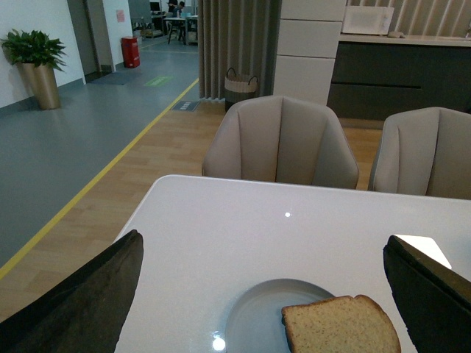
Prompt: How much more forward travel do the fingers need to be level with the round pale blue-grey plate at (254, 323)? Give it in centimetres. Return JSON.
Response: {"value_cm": 19.9}

